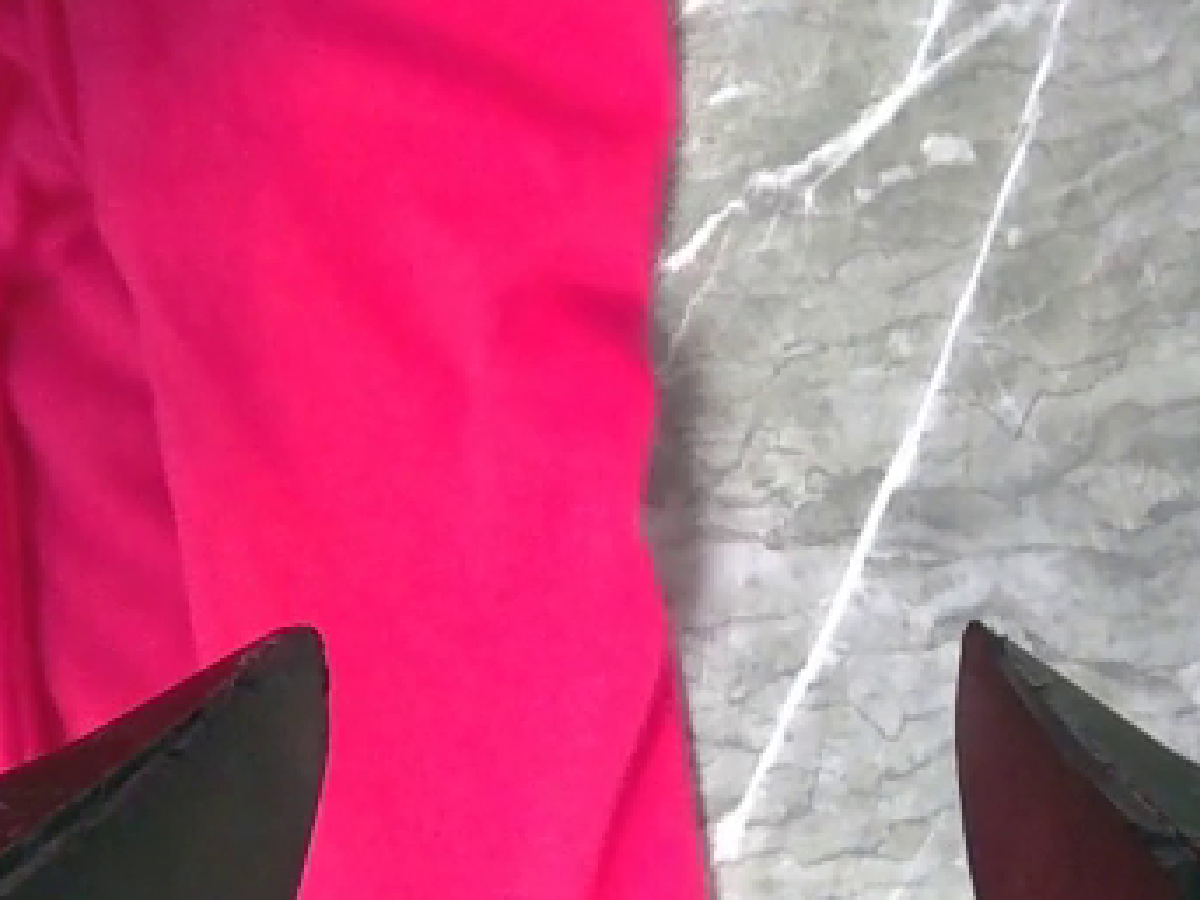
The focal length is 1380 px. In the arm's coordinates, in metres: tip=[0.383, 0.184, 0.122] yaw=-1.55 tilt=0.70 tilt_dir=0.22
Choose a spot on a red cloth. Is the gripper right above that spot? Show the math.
Red cloth: pixel (99, 152)
Spot straight below the gripper: (753, 482)
Error right in the picture ≈ -0.113 m
Error up in the picture ≈ 0.059 m
Picture right, in the arm's axes = (cos(yaw), sin(yaw)) = (cos(-1.55), sin(-1.55)) = (0.021, -1.000)
Picture up, in the arm's axes = (-sin(yaw), cos(yaw)) = (1.000, 0.021)
Move = error right * picture right + error up * picture up = -0.113 * (0.021, -1.000) + 0.059 * (1.000, 0.021) = (0.057, 0.114) m
New position = tip + move = (0.383, 0.184) + (0.057, 0.114) = (0.440, 0.298) m
Distance to move = sqrt(0.057^2 + 0.114^2) = 0.127 m
Lined up (within 0.02 m)? 0.127 >= 0.02, so no
